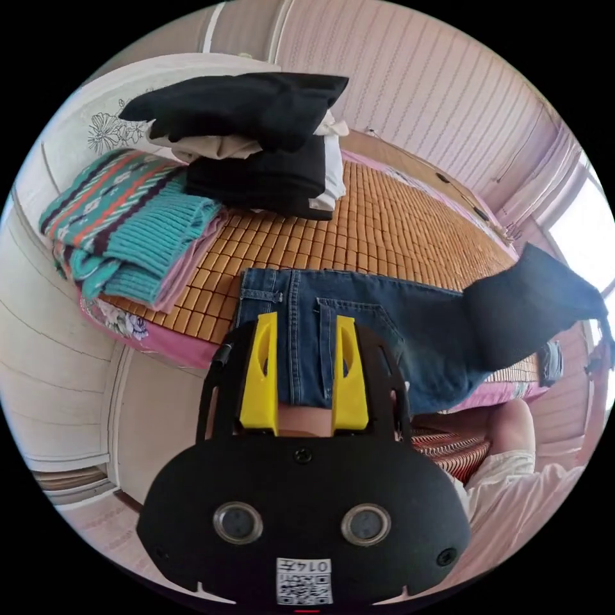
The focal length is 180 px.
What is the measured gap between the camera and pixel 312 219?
1.407 ft

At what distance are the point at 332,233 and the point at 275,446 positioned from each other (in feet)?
1.60

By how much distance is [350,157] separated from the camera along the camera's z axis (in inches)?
31.18

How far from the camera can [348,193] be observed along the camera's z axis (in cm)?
56.8

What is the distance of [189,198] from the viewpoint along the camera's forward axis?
23.1 cm

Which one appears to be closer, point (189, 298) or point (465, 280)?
point (189, 298)

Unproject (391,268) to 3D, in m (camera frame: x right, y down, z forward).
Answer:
(0.215, -0.122, 0.447)

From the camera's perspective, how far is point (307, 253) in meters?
0.41

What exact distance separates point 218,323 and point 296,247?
0.24 metres

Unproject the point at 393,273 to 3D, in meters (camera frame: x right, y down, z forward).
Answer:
(0.217, -0.107, 0.441)

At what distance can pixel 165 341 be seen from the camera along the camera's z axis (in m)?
0.29

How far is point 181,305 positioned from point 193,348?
93 mm

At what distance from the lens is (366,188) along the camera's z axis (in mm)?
627

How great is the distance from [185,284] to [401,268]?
531 mm

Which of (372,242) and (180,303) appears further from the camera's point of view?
(372,242)

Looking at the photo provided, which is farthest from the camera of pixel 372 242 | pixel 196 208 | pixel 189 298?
pixel 372 242

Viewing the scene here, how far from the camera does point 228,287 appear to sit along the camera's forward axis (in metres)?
0.34

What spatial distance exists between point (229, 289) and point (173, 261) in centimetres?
12.7

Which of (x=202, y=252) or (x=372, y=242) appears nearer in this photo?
(x=202, y=252)

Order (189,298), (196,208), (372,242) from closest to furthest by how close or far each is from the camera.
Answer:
(196,208) < (189,298) < (372,242)

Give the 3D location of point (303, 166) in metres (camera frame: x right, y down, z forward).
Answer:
(-0.014, -0.264, 0.257)

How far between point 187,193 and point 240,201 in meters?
0.11

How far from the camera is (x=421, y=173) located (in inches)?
40.79
